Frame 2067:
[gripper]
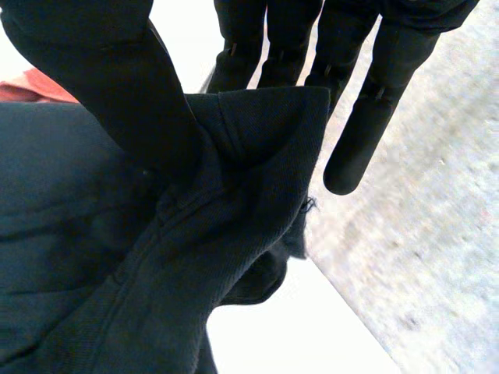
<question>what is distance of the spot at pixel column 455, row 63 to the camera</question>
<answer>0.530 meters.</answer>
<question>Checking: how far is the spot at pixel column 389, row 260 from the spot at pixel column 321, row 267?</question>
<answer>0.143 meters.</answer>
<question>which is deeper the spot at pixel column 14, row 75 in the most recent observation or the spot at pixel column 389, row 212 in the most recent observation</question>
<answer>The spot at pixel column 389, row 212 in the most recent observation.</answer>
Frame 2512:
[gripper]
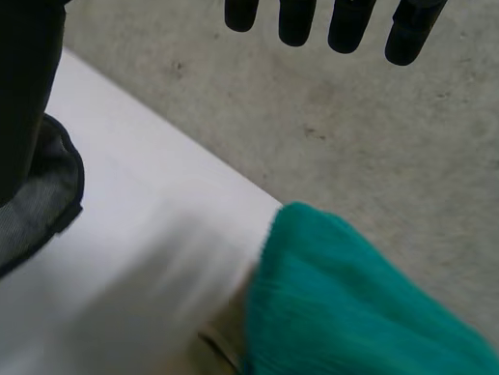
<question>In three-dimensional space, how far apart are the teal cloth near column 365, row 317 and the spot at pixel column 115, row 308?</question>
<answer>0.152 meters.</answer>
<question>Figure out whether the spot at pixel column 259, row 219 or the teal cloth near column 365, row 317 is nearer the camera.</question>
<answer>The teal cloth near column 365, row 317.</answer>
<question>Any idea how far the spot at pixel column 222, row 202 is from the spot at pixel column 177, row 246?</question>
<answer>0.123 meters.</answer>
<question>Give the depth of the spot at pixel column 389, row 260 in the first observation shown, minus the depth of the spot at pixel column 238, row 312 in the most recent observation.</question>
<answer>0.339 meters.</answer>
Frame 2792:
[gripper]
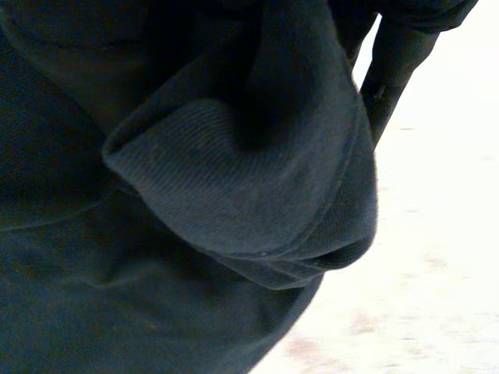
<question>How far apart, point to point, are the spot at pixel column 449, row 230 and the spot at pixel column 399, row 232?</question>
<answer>0.077 meters.</answer>
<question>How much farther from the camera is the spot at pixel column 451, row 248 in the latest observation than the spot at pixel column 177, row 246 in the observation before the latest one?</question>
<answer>0.153 meters.</answer>
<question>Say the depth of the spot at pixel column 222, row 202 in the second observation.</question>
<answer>0.446 meters.</answer>
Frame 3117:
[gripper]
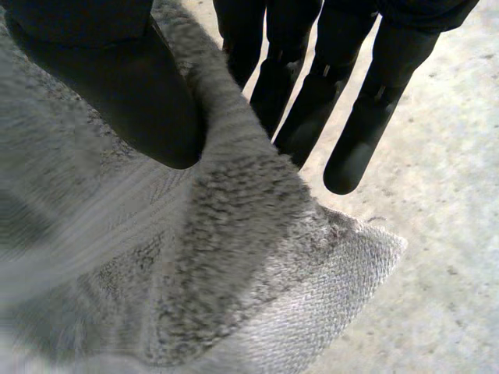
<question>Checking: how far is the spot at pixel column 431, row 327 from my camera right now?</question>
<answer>0.484 meters.</answer>
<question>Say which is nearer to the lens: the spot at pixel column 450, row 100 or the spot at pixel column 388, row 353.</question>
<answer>The spot at pixel column 388, row 353.</answer>
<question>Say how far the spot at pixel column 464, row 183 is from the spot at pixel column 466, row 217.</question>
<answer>0.062 meters.</answer>
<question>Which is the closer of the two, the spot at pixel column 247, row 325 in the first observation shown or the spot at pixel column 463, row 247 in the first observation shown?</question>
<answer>The spot at pixel column 247, row 325 in the first observation shown.</answer>
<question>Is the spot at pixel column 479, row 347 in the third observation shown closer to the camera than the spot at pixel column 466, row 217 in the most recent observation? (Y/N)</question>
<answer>Y.</answer>
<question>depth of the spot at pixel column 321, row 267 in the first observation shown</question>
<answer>0.655 meters.</answer>
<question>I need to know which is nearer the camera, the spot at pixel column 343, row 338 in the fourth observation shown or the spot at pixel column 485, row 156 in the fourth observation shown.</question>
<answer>The spot at pixel column 343, row 338 in the fourth observation shown.</answer>
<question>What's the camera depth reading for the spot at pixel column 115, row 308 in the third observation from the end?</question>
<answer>0.242 meters.</answer>
